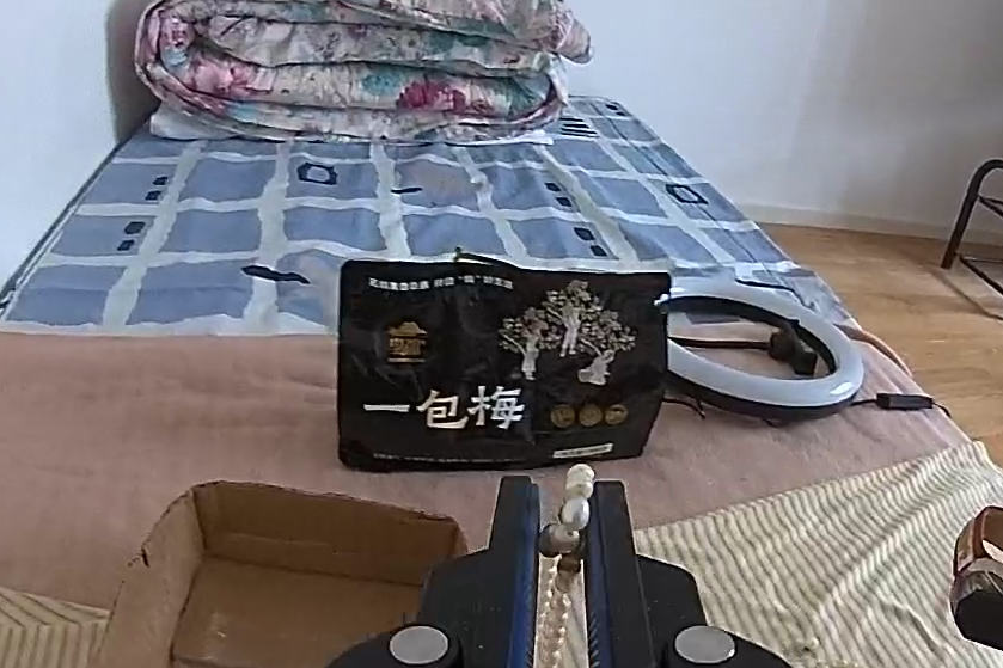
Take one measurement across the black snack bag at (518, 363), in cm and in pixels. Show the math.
Real size ≈ 23.2 cm
Edge pixels: (338, 363), (666, 363)
Size in the image = 666 - 338 = 328 px
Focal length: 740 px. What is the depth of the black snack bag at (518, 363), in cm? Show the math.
Depth = focal length × real size / size in the image = 740 × 23.2 / 328 = 52.3 cm
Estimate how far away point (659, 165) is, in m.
1.308
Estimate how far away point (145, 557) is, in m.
0.325
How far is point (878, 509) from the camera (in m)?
0.541
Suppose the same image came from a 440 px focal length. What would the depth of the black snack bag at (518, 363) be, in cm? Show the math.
Depth = focal length × real size / size in the image = 440 × 23.2 / 328 = 31.1 cm
